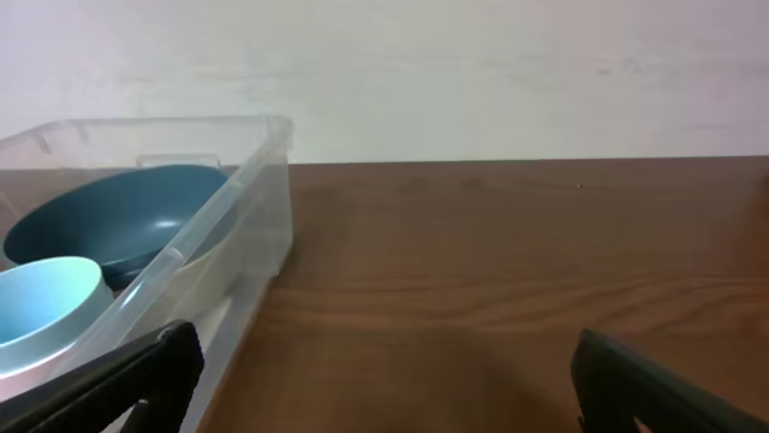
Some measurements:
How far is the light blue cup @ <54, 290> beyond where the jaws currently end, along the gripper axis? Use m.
0.12
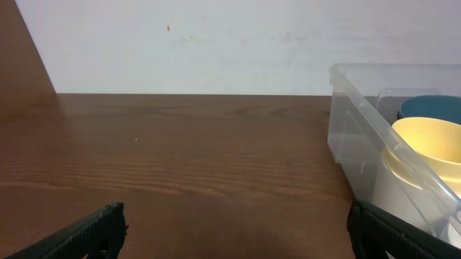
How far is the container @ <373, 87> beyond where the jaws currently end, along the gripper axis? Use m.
0.30
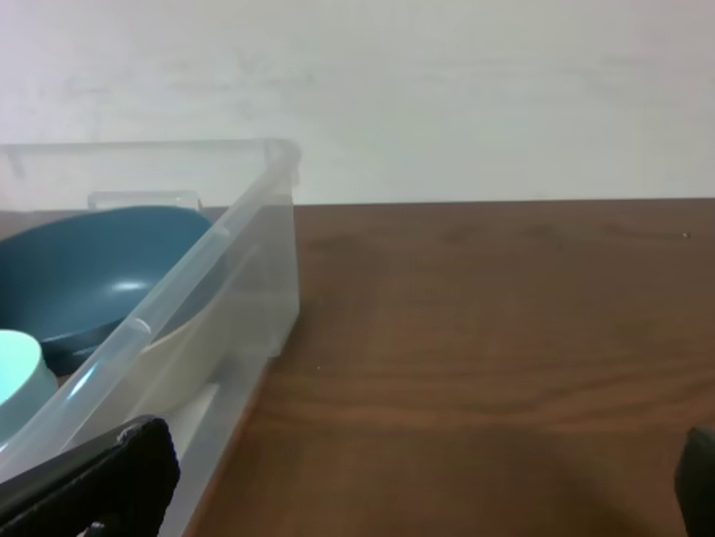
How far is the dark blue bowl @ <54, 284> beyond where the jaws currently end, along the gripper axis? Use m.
0.26
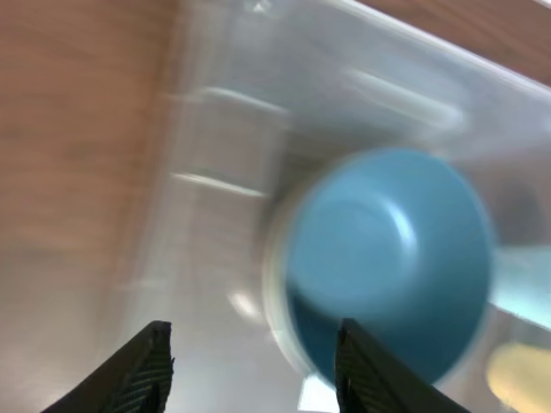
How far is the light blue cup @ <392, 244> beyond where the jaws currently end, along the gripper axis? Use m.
0.19
